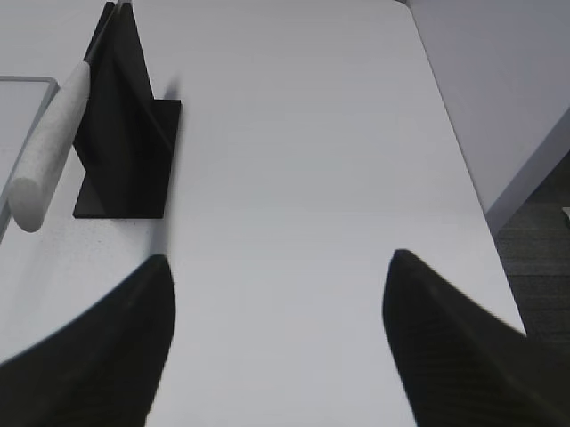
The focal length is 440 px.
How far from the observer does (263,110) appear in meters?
0.49

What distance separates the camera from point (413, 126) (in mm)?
488

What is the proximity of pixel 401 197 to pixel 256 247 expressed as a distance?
15.3cm

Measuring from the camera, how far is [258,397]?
31.6 cm

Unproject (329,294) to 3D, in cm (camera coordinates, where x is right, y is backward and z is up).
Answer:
(3.5, -36.5, -8.2)

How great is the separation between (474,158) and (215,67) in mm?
312

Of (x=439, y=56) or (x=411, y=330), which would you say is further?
(x=439, y=56)

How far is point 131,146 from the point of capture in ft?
1.31

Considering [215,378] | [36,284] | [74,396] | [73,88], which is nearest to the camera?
[74,396]

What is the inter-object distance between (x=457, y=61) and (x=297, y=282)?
0.31 meters

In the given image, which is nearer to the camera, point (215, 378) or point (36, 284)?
point (215, 378)

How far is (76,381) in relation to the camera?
6.7 centimetres

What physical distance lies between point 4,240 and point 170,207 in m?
0.14

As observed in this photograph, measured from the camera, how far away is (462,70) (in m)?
0.47

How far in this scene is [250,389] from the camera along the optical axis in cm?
31.9

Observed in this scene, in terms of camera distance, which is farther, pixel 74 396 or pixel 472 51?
pixel 472 51

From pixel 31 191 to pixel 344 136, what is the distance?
12.41 inches

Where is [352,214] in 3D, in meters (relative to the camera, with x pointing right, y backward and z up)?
(0.062, -0.414, -0.017)

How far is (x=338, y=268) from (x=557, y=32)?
0.819ft

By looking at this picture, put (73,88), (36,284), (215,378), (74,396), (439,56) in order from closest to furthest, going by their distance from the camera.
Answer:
(74,396) < (73,88) < (215,378) < (36,284) < (439,56)

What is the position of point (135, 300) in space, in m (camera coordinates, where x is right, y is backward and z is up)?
(-0.032, -0.092, -0.022)

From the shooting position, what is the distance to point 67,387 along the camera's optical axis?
0.215 feet

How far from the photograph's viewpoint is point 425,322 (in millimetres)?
94
